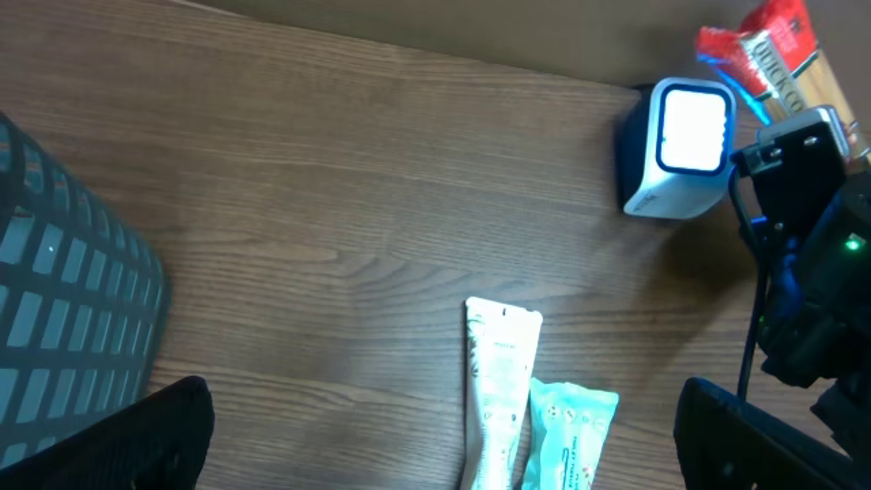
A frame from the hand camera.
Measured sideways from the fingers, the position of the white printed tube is 6.3 cm right.
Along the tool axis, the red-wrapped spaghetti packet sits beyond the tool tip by 28.8 cm.
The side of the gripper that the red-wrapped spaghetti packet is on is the right.
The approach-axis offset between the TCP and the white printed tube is 27.1 cm.
